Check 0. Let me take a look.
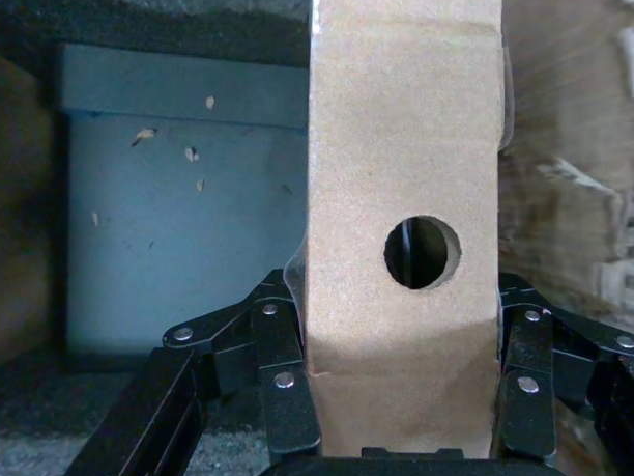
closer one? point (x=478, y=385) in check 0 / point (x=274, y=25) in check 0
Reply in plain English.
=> It looks like point (x=478, y=385) in check 0 is nearer.
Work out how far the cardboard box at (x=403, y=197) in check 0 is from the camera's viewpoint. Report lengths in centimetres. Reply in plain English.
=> Maybe 11.5 cm.
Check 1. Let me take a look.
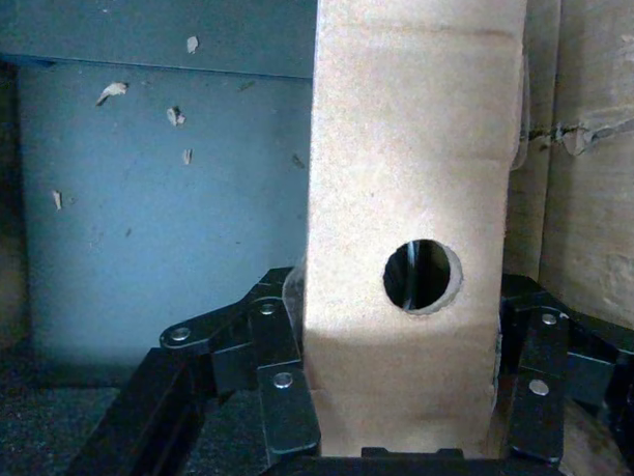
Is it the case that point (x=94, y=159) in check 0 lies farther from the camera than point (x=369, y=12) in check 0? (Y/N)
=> Y
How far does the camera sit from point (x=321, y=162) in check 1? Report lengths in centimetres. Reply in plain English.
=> The camera is 11.2 cm from point (x=321, y=162) in check 1.
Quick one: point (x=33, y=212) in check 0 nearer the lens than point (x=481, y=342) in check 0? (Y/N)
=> N
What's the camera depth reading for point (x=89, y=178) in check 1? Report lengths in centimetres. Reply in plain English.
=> Approximately 24.6 cm.
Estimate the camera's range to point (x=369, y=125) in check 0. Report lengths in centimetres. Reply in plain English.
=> It's 11.5 cm away.
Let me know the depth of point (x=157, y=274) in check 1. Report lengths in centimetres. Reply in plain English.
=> Maybe 25.5 cm.
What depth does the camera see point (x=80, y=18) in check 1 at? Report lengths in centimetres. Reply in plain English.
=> I'd say 21.9 cm.
